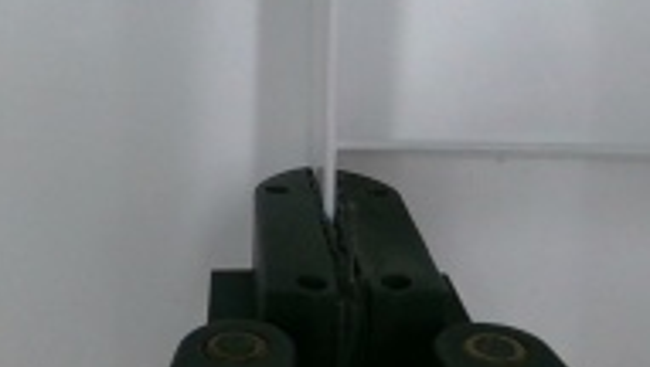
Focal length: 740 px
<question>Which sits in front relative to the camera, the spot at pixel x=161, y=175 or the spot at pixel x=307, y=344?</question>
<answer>the spot at pixel x=307, y=344</answer>
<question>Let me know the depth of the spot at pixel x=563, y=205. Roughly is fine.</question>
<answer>18 cm</answer>
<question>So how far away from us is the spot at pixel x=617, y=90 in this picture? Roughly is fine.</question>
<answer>18 cm</answer>
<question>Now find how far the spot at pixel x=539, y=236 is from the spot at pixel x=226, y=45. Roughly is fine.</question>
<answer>9 cm</answer>
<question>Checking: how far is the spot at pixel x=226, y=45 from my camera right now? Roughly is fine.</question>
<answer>17 cm</answer>
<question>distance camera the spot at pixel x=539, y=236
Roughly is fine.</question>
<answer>18 cm</answer>
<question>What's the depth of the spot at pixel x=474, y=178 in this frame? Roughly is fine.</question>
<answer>18 cm</answer>
